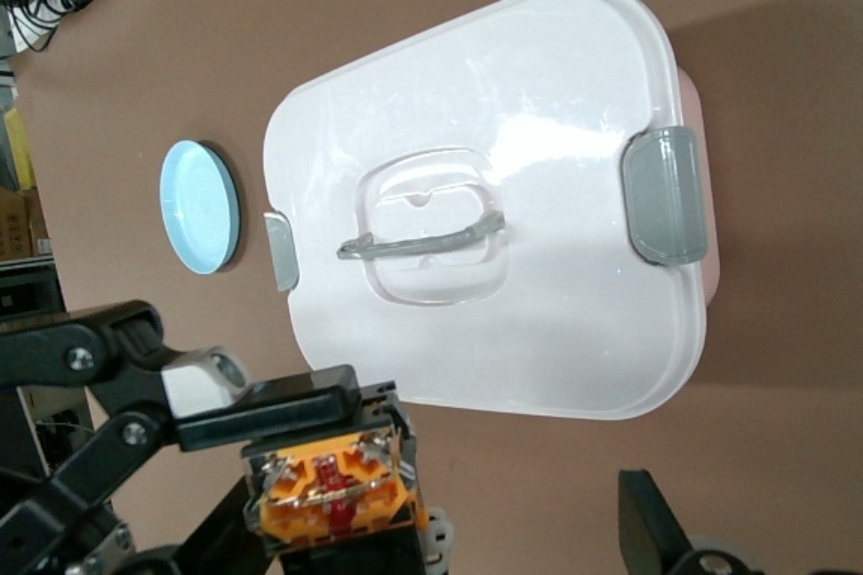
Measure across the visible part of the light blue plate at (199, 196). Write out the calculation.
Actual size ≈ 18.0 cm
Edge pixels: (199, 143), (199, 273)
Size in pixels = 273 - 143 = 130 px
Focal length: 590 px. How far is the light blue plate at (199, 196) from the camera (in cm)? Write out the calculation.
Depth = focal length * actual size / size in pixels = 590 * 18.0 / 130 = 81.7 cm
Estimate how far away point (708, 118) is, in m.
0.406
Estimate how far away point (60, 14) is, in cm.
95.6
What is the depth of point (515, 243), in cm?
33.6
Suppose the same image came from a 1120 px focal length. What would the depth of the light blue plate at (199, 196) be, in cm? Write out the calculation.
Depth = focal length * actual size / size in pixels = 1120 * 18.0 / 130 = 155.1 cm
